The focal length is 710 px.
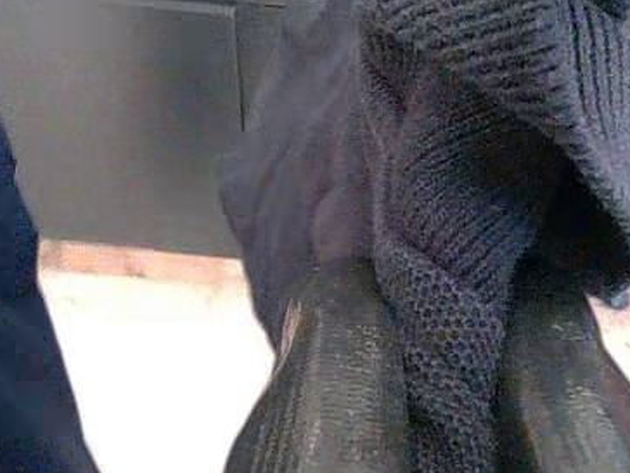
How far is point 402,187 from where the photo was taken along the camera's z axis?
72 mm

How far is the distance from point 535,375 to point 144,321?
0.975 m

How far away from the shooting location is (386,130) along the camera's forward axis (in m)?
0.078

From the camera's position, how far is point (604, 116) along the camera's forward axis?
6.5 cm

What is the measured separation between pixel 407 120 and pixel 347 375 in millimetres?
27

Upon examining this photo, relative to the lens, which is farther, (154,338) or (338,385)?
(154,338)

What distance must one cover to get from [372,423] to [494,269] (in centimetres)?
2.1

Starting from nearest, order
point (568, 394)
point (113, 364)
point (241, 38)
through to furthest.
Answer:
point (568, 394) → point (241, 38) → point (113, 364)

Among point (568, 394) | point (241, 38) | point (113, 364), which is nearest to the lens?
point (568, 394)

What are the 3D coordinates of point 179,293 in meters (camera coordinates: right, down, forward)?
(-0.192, 0.082, 1.029)

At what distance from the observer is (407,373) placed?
6.7 centimetres

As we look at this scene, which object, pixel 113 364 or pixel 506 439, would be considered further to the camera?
pixel 113 364

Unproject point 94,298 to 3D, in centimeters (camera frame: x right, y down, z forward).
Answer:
(-30.8, 8.8, 102.0)

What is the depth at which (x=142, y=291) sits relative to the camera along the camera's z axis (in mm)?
1030

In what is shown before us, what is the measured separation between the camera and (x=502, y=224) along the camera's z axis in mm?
69

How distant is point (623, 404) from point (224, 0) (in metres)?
0.552

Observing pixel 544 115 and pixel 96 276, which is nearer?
pixel 544 115

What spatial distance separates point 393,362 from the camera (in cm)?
6.6

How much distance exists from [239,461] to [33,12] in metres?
0.607

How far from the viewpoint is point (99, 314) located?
1.004 metres

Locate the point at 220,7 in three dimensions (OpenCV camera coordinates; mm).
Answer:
(-74, -182, 566)

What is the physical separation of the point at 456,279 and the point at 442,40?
0.023 m

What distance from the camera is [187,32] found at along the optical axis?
1.911 ft
